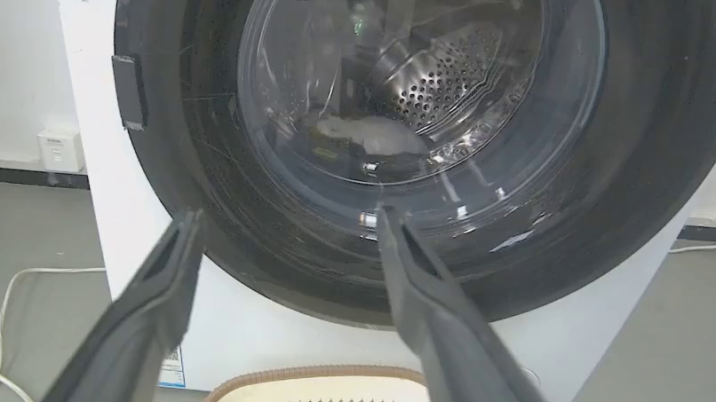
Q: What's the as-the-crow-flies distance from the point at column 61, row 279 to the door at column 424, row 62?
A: 77.8 cm.
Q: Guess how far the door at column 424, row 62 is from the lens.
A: 41.7 cm.
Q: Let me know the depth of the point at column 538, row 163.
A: 44.0 cm.
